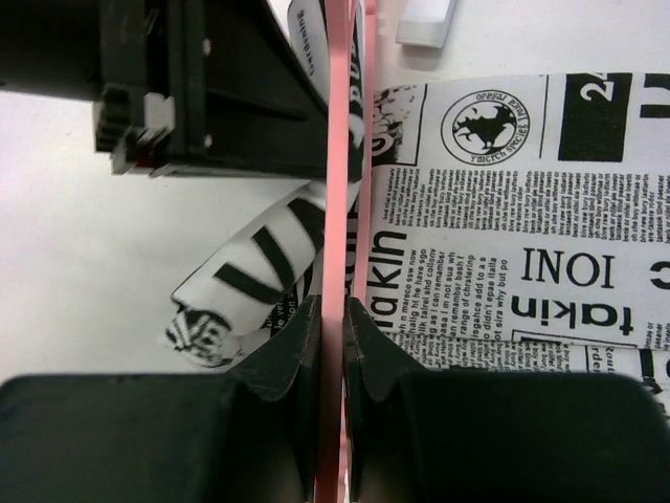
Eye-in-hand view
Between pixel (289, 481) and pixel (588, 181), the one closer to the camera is pixel (289, 481).
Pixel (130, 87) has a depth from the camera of 4.1in.
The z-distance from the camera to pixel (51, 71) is 4.5in.
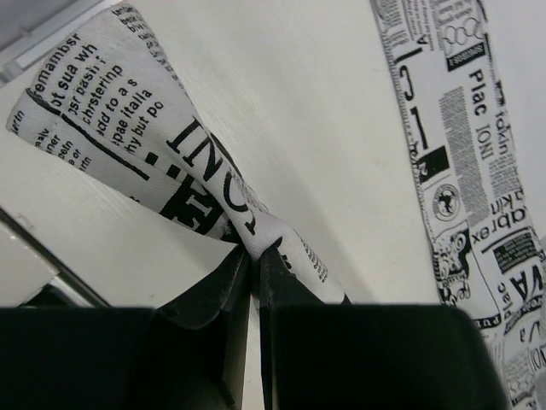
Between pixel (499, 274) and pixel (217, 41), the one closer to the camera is pixel (217, 41).
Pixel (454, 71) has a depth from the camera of 15.6in.
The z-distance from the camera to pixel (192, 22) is 12.0in.
